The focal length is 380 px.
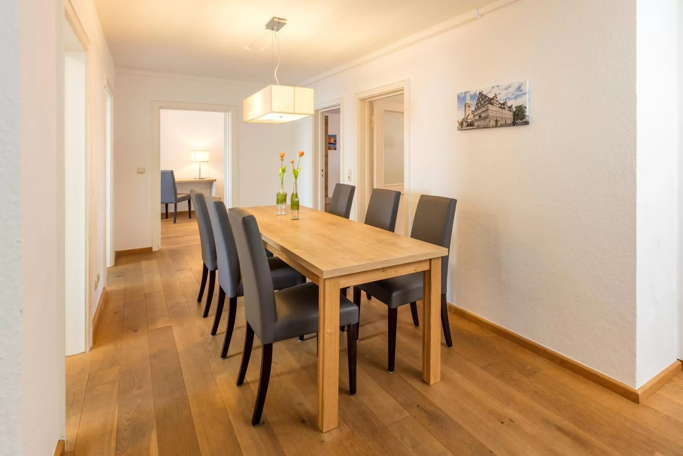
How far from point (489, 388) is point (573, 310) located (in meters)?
0.72

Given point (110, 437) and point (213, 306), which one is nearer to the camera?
point (110, 437)

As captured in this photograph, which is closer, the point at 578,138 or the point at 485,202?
the point at 578,138

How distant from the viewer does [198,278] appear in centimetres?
392

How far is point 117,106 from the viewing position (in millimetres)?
4695

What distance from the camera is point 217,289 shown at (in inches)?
141

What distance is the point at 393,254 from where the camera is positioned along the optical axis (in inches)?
75.7

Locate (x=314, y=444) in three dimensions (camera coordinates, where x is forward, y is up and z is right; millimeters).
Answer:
(1634, -934, -118)

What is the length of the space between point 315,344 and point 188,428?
1.00 meters

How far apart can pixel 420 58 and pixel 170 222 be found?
6.02 m

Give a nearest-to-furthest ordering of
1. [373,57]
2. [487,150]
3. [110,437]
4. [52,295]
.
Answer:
1. [52,295]
2. [110,437]
3. [487,150]
4. [373,57]

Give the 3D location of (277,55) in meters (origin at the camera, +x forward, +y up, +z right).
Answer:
(4.05, 1.84, -0.68)

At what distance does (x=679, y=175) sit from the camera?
2.13m

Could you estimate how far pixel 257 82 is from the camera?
542cm

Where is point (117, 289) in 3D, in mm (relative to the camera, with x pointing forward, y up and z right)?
(3588, -586, -2124)

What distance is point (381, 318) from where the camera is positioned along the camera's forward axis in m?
3.01

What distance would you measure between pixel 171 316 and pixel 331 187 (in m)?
5.82

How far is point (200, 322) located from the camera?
114 inches

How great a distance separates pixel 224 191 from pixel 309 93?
3.52 metres

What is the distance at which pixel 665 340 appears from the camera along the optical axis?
214 centimetres

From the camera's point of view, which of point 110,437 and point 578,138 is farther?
point 578,138

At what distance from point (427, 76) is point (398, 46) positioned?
1.74 ft

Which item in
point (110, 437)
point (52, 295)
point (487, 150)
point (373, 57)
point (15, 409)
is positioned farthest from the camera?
point (373, 57)
